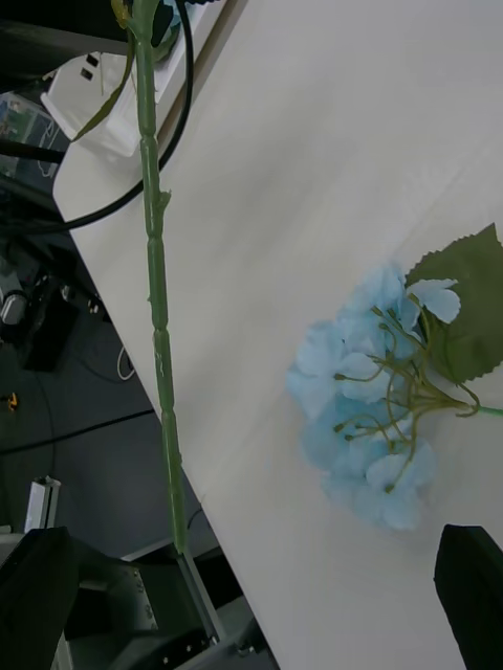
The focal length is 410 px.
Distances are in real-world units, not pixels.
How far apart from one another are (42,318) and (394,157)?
98.76 inches

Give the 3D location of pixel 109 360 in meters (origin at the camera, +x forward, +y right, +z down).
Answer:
(2.165, -0.718, 0.128)

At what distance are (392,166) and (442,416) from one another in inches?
8.48

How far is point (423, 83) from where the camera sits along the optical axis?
1.153ft

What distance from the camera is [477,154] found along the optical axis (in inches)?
12.14

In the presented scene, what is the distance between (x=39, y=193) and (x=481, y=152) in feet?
3.733

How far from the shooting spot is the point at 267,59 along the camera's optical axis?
1.662ft

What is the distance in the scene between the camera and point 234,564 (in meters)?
0.394

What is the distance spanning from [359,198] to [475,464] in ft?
0.789

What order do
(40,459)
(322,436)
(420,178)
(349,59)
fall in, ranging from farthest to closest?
(40,459), (349,59), (420,178), (322,436)

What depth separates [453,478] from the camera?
27.9 cm

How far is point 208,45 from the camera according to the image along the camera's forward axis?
61.2 cm

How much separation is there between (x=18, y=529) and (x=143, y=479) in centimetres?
139.4

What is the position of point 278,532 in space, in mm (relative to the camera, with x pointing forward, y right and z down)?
(367, 29, 176)

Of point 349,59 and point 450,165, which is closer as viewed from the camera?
point 450,165

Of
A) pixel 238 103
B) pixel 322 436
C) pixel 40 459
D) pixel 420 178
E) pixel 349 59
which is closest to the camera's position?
pixel 322 436

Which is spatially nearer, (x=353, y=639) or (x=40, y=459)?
(x=353, y=639)

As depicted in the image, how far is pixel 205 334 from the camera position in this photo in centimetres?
48.8

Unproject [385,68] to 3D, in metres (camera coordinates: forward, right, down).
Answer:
(0.383, 0.131, -0.252)

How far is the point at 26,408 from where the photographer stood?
280.0 cm

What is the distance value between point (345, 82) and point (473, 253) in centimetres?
24.2

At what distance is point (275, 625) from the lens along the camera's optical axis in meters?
0.350

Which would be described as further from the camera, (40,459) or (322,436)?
(40,459)
